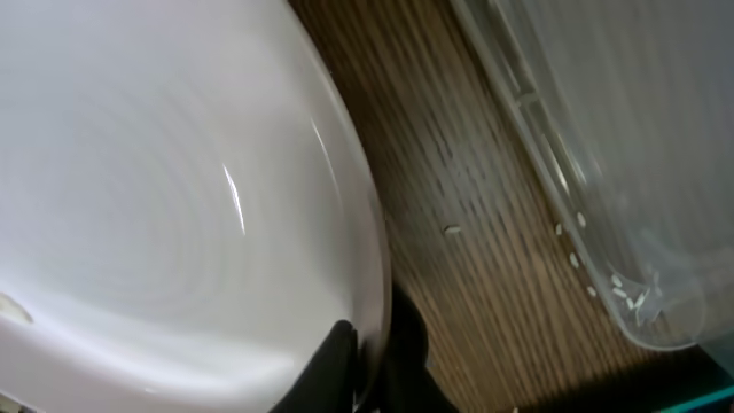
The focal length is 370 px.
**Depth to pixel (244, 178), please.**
It's 12.5 centimeters away.

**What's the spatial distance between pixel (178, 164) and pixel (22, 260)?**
7.3 centimeters

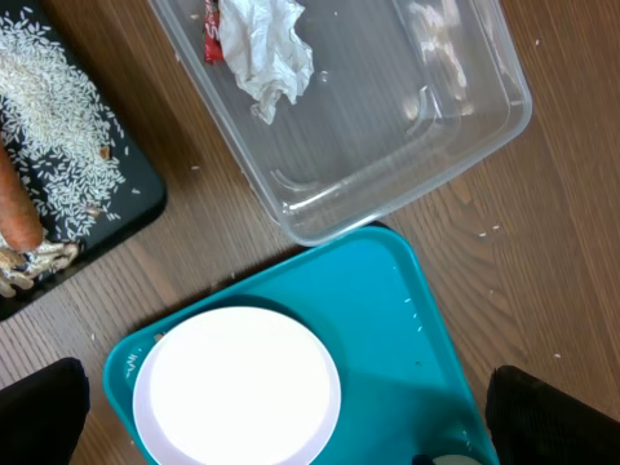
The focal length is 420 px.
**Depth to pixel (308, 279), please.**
It's 38.4 centimeters away.

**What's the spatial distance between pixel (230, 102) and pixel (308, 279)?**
16.8 centimeters

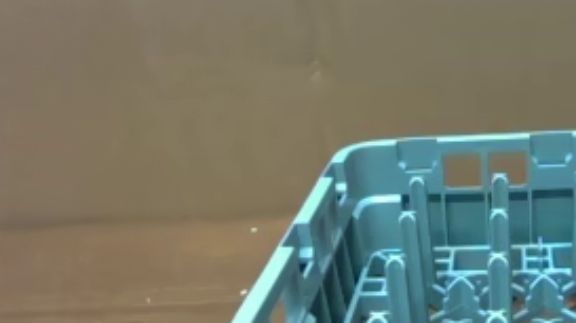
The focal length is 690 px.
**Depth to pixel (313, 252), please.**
It's 39.4 centimeters away.

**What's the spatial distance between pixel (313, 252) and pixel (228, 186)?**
28.5 centimeters

